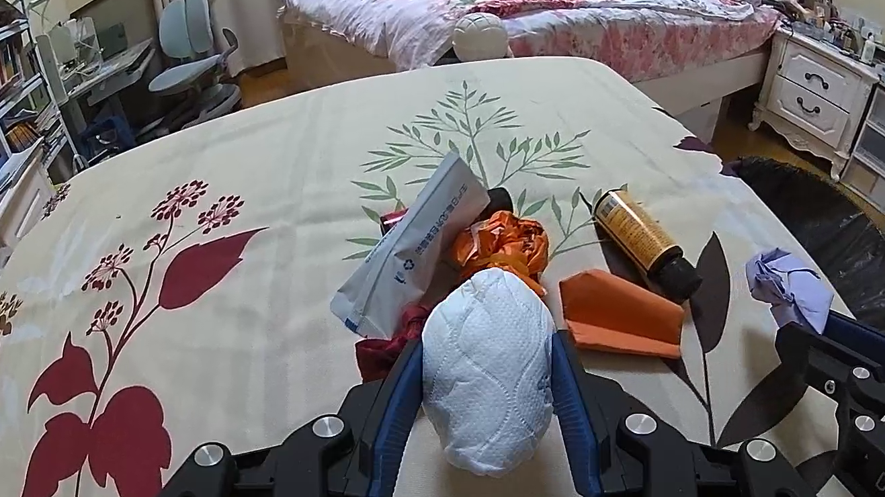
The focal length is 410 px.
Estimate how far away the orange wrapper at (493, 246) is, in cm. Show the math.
Actual size: about 4.3 cm
Endpoints: (456, 238), (548, 258)
Apparent size = sqrt((548 - 456)^2 + (258 - 238)^2) = 94 px
Distance = focal length * actual size / apparent size = 410 * 4.3 / 94 = 18.8 cm
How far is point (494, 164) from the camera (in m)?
0.284
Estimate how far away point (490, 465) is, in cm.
9.6
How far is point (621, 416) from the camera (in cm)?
7.8
